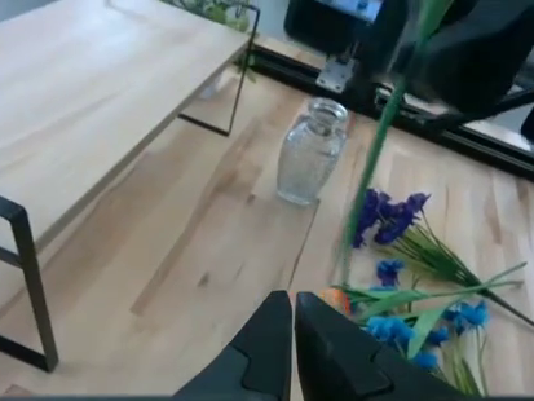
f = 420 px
- Reading the image from right to left, which do you come to first, the green leaf at pixel x=428, y=318 or the vase at pixel x=317, y=136?
- the green leaf
- If a robot asked for the rightmost of the vase at pixel x=317, y=136 and the green leaf at pixel x=428, y=318 picked the vase at pixel x=317, y=136, did it make a mistake?
- yes
